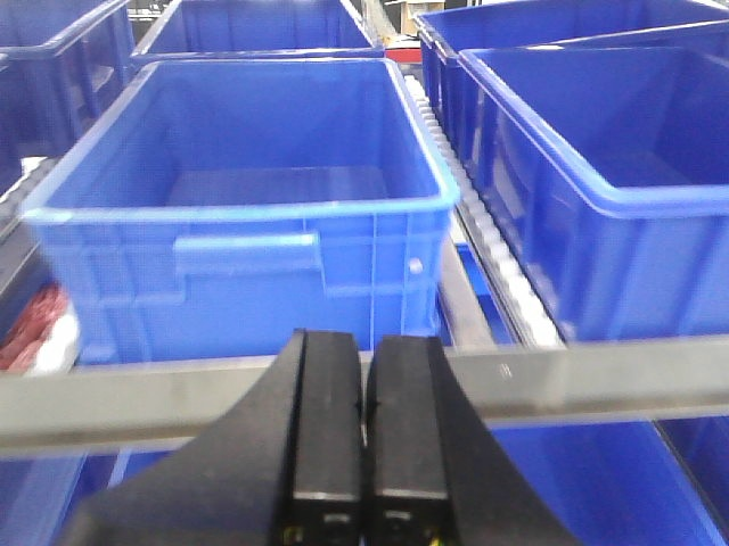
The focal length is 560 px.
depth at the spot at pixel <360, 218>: 423 mm
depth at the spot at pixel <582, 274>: 485 mm
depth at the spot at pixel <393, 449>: 85 mm
